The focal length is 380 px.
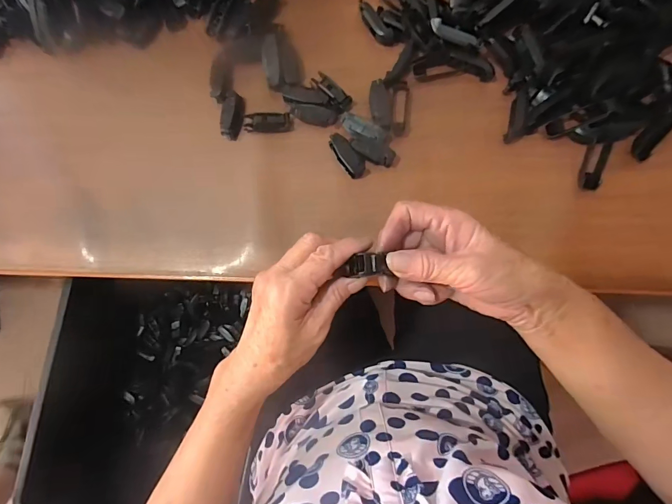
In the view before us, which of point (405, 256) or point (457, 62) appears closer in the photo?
point (405, 256)

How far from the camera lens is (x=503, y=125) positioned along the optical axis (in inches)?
16.16

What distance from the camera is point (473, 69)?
0.41m

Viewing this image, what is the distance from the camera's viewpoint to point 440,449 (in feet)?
1.08

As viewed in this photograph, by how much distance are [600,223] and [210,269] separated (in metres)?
0.38

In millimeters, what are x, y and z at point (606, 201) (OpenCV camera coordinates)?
(255, -48, 399)

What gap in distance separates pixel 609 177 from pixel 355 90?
0.26 metres

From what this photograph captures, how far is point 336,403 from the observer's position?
42.0 centimetres

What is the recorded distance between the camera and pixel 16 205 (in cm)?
40.2

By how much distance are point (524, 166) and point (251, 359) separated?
12.77 inches

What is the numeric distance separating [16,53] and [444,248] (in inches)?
21.46

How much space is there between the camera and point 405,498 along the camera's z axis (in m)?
0.28

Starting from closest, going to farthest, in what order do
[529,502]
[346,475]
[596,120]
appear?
[529,502] → [346,475] → [596,120]

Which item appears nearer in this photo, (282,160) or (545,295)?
(545,295)

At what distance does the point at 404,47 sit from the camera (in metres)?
0.40

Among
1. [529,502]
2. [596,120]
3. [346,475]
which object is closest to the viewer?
[529,502]

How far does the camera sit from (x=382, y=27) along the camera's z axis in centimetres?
40.8

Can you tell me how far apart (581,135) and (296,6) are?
0.32 metres

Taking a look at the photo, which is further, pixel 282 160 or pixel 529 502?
pixel 282 160

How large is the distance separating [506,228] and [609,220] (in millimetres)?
88

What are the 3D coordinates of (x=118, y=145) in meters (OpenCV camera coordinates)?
(-0.250, -0.122, 0.414)

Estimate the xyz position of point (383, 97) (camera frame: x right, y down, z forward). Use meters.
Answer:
(0.046, -0.159, 0.401)

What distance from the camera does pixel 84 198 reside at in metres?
0.41
